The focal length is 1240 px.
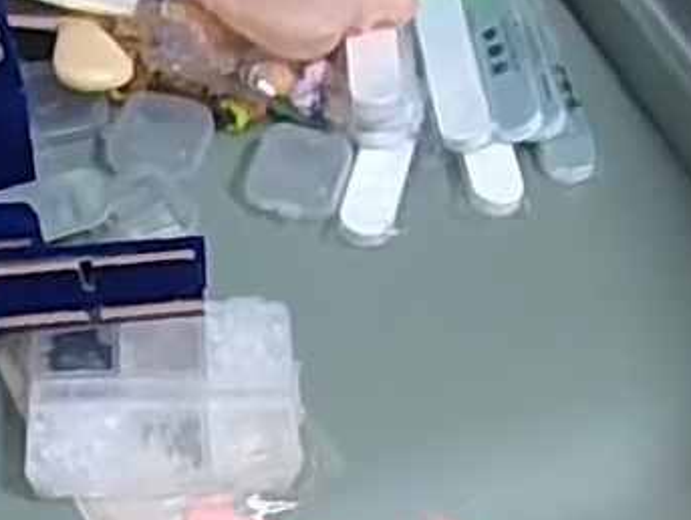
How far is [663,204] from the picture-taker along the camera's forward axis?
18.38 inches

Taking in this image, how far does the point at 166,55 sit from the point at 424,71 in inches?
4.07

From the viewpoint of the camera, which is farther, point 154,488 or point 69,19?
point 69,19

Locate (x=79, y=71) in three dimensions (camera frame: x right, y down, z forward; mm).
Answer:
(-93, -66, 428)

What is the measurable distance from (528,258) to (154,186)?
0.450ft

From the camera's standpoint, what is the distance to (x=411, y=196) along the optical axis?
17.94 inches

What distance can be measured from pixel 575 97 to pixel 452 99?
49mm

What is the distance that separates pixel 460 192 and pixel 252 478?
145 mm

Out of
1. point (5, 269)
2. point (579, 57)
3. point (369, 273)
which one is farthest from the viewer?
point (579, 57)

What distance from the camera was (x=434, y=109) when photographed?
47.2cm

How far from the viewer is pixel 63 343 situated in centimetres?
38.3

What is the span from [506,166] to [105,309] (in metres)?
0.173

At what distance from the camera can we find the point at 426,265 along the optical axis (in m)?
0.442

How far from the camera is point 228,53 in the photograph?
1.490 ft

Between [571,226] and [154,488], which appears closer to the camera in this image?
[154,488]

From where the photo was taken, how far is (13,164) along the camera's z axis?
414mm

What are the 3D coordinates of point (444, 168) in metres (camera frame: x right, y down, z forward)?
(0.037, -0.034, 0.465)

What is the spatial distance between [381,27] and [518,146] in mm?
69

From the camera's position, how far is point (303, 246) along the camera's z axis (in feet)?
1.448

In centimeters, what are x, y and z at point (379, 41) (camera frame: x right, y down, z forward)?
(1.3, -8.2, 46.5)

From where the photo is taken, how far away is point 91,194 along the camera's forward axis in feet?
1.337

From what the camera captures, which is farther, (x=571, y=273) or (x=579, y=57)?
(x=579, y=57)

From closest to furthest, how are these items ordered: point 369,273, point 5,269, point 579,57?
point 5,269
point 369,273
point 579,57
